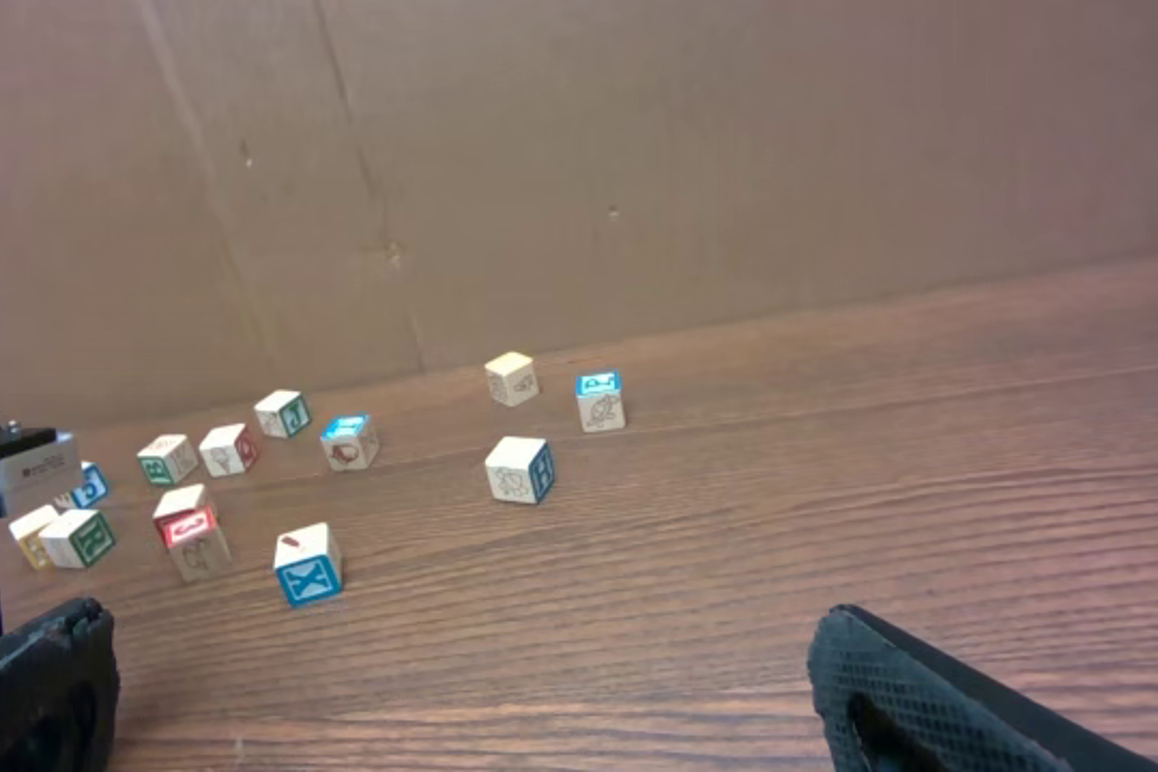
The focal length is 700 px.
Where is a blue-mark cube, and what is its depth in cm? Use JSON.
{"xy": [306, 566], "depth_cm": 39.0}
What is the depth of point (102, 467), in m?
0.639
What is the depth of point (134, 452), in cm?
65.2
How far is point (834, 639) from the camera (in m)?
0.090
